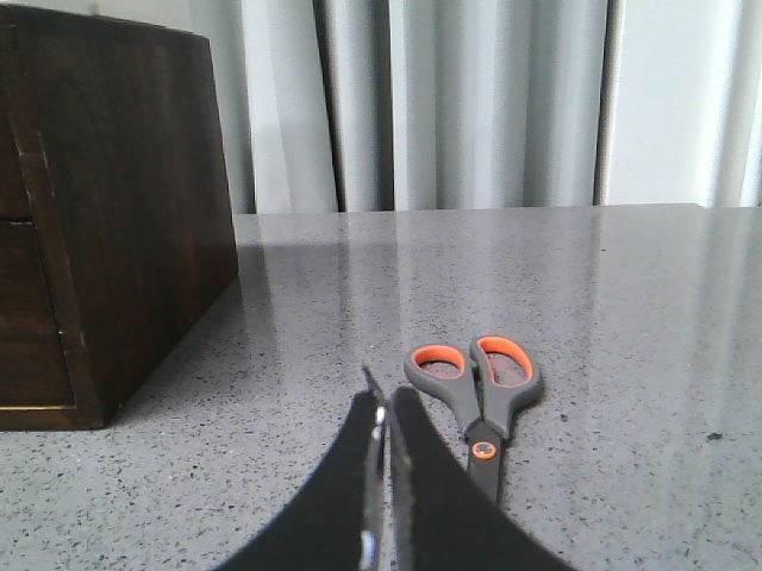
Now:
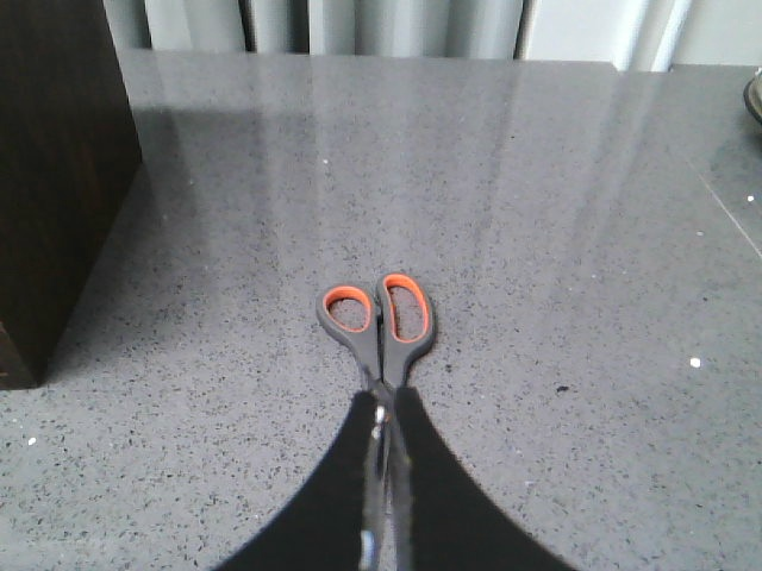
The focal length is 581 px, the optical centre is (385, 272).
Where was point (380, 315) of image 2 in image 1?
[476, 367]
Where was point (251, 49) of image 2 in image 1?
[342, 210]
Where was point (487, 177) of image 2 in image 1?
[581, 276]
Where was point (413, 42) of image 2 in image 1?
[493, 200]
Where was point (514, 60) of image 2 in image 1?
[594, 205]
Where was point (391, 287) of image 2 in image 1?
[486, 351]
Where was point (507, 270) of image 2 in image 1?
[619, 340]
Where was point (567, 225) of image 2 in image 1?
[680, 306]
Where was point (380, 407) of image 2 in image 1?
on the gripper
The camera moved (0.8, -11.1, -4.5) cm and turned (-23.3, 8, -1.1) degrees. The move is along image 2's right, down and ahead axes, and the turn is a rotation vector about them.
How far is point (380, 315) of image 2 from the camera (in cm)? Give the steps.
In image 1: (476, 367)
Lens distortion: small
With the camera's turn undone = (476, 367) rotated by (23.3, -8, 1.1) degrees = (394, 128)
Disparity in y = 128 - 315 = -187 px
Pixels from centre = 128 - 272 = -144 px
Depth = (focal length * move down - pixels from centre * move ahead) / disparity = (581 * (-11.1) - (-144) * (-4.5)) / (-187) = (-6449.1 - 648) / (-187) = -7097.1 / (-187) = 38.0 cm
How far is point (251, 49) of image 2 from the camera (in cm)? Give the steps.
In image 1: (342, 210)
Lens distortion: small
With the camera's turn undone = (342, 210) rotated by (23.3, -8, 1.1) degrees = (249, -62)
Disparity in y = -62 - 49 = -111 px
Pixels from centre = -62 - 272 = -334 px
Depth = (focal length * move down - pixels from centre * move ahead) / disparity = (581 * (-11.1) - (-334) * (-4.5)) / (-111) = (-6449.1 - 1503) / (-111) = -7952.1 / (-111) = 71.6 cm
